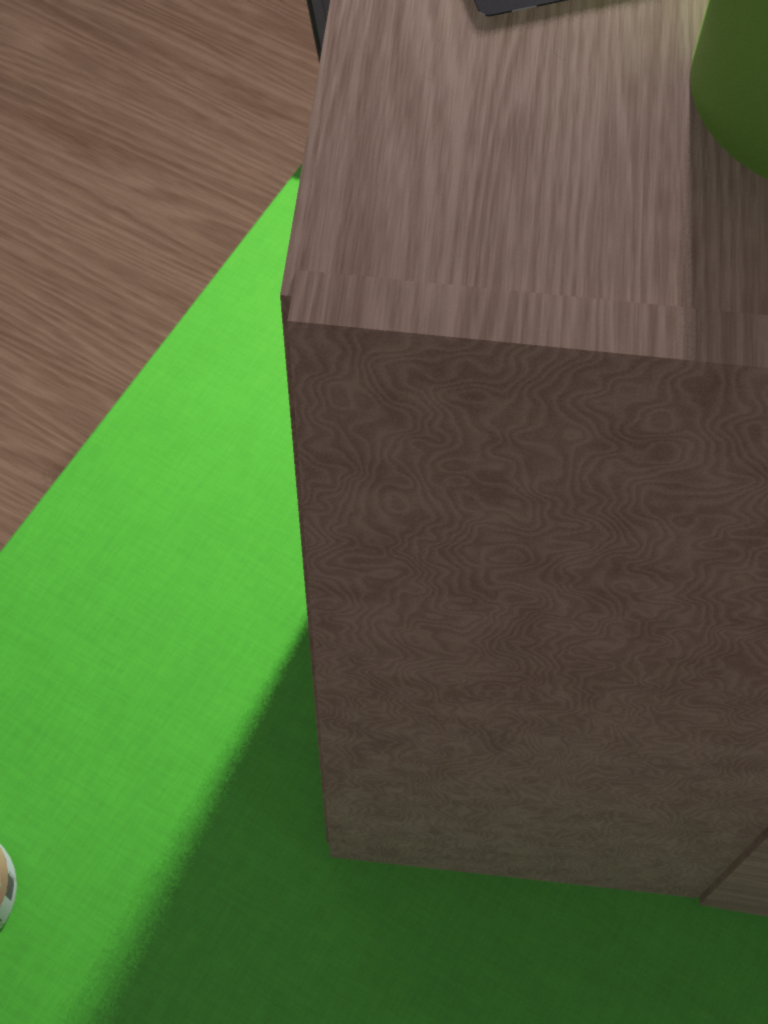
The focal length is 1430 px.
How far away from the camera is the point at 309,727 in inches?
39.82

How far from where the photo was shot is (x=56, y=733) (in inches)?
39.64

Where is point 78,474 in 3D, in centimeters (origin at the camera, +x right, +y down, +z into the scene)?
(-23.5, -2.9, 110.1)

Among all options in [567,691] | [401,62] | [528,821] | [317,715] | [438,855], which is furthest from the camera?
[438,855]

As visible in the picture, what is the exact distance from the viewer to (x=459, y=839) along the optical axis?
2.928ft

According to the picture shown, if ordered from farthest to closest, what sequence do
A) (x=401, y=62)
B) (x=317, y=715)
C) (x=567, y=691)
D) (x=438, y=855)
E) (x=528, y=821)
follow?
(x=438, y=855) → (x=528, y=821) → (x=317, y=715) → (x=567, y=691) → (x=401, y=62)

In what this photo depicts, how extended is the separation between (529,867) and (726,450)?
1.818ft

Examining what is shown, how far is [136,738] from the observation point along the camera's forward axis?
100.6 cm

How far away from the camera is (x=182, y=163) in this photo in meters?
2.087

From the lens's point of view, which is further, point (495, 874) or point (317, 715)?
point (495, 874)

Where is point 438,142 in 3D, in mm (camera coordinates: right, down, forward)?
(17, -113, 437)

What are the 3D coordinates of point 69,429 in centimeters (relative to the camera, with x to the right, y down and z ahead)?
(-41.3, -10.8, 188.1)

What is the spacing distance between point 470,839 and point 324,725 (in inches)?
8.27

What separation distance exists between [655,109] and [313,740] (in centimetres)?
64.5

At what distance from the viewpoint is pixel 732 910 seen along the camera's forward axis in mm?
955

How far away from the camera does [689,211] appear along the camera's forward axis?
42.6 cm

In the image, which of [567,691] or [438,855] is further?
[438,855]

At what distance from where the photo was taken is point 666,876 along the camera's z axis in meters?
0.919

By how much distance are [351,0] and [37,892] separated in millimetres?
684

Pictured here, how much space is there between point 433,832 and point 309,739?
0.503 ft

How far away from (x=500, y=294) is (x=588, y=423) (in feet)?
0.174

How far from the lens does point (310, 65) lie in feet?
7.144

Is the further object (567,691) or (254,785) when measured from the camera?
(254,785)
